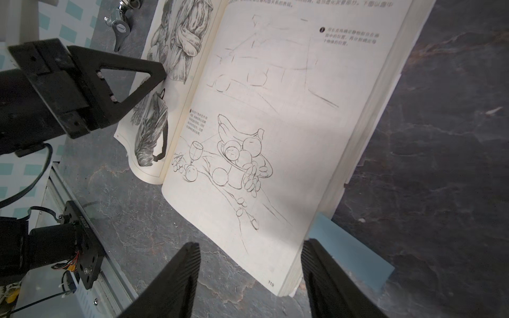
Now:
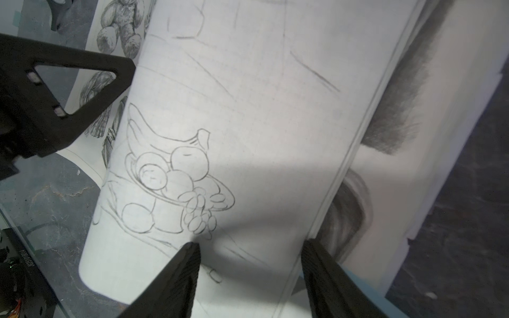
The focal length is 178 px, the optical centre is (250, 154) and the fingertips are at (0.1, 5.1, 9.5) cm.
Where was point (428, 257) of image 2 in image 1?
[360, 194]
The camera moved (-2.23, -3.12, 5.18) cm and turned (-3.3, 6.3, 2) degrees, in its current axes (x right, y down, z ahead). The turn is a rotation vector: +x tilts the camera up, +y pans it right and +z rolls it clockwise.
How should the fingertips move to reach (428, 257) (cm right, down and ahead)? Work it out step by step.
Match in image 1: (360, 194)
Lens distortion: small
With the camera's turn undone = (360, 194) rotated by (3.3, -6.3, -2) degrees = (335, 178)
Parallax in x = 335 - 428 = -93 px
Pixels from centre = 335 - 250 = 85 px
Depth = (focal length * move right - pixels from centre * move ahead) / parallax = (178 * (-2.23) - 85 * 5.18) / (-93) = (-396.94 - 440.3) / (-93) = -837.24 / (-93) = 9.0 cm
Right of the camera ~ 9.0 cm
Down from the camera ~ 4.9 cm
From the fingertips = (right, down, depth) - fingertips = (9.0, 4.9, 9.0) - (0.1, 5.1, 9.5) = (8.9, -0.2, -0.5) cm
Would the fingertips close on that exact spot? no
